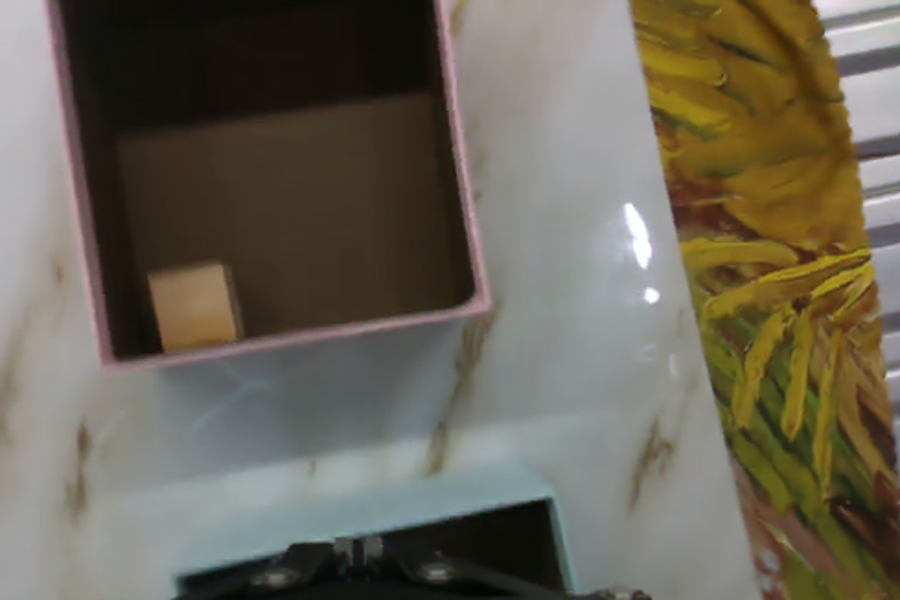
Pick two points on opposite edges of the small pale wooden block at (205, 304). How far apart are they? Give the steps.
Real size ≈ 3.2 cm
Edges: (156, 313), (234, 300)
Size in pixels = √((234 - 156)² + (313 - 300)²) = 79 px
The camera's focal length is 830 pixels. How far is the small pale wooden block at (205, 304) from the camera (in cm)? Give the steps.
Distance = focal length · real size / size in pixels = 830 · 3.2 / 79 = 33.6 cm
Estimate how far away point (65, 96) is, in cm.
30.3
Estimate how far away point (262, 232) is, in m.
0.367
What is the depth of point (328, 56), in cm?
36.7
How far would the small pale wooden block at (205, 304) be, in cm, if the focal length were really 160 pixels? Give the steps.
Distance = focal length · real size / size in pixels = 160 · 3.2 / 79 = 6.5 cm
